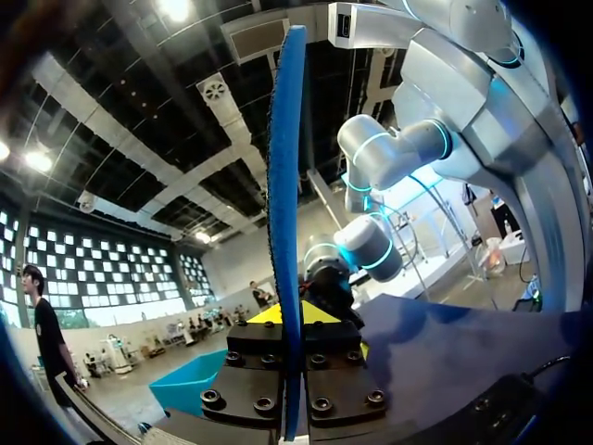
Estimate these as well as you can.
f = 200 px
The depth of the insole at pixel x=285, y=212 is 0.06 m.
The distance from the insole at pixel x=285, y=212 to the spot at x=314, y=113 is 6.55 m.
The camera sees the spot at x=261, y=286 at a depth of 7.68 m.
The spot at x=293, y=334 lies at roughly 0.08 m from the camera.
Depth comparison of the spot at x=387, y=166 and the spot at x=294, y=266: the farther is the spot at x=387, y=166.
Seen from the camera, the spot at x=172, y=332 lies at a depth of 5.78 m.
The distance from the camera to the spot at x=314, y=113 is 5.48 m.
